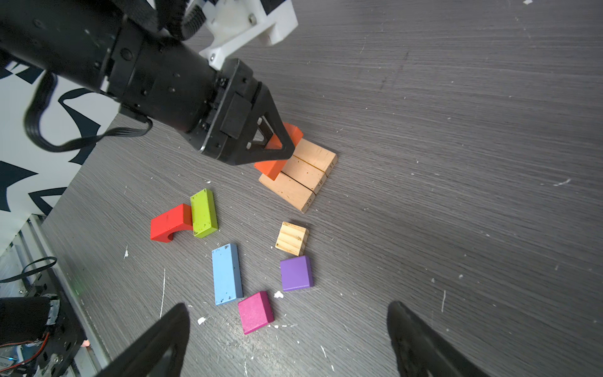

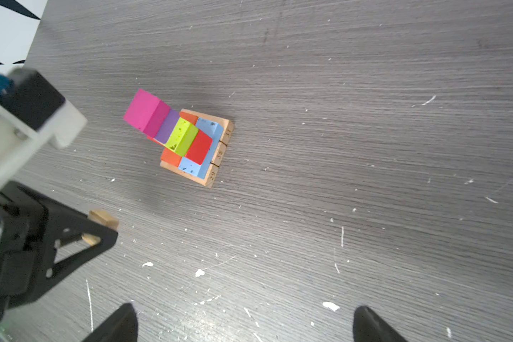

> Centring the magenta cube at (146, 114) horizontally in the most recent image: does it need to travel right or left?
right
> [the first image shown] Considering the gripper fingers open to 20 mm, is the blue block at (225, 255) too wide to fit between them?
yes
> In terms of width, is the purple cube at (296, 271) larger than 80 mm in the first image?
no
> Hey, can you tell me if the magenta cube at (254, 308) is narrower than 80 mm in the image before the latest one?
yes
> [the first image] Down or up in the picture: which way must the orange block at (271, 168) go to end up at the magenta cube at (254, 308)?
down
